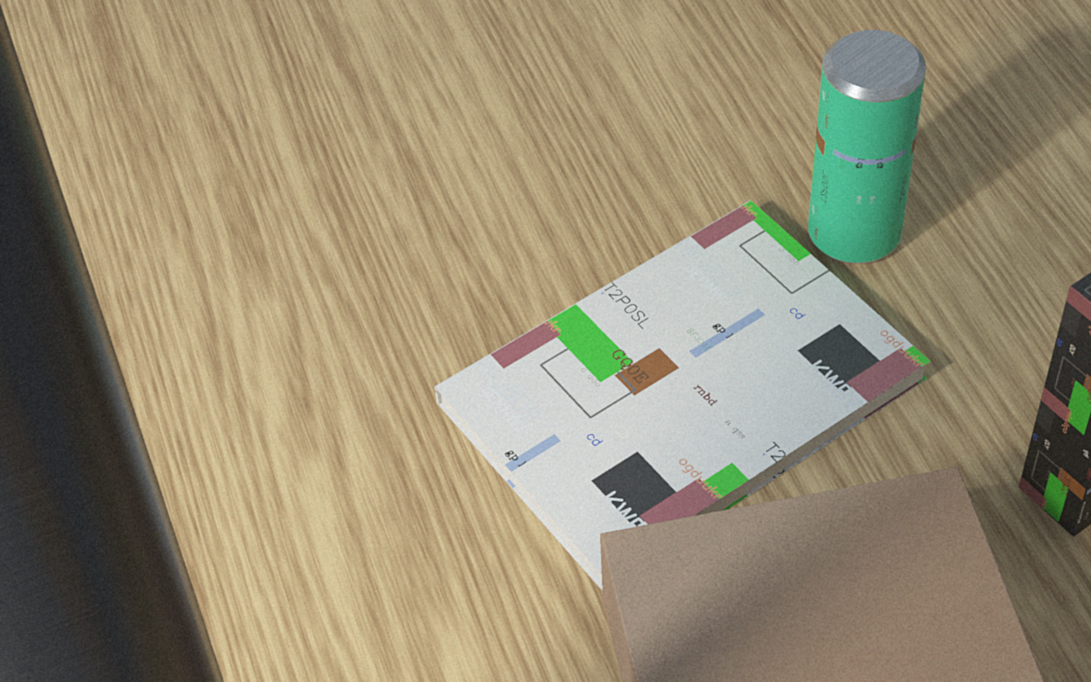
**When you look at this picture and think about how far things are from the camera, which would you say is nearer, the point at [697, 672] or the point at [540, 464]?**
The point at [697, 672]

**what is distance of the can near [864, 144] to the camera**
Around 1016 mm

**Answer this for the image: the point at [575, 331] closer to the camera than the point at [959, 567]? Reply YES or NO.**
NO

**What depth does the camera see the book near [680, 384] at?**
Around 1027 mm

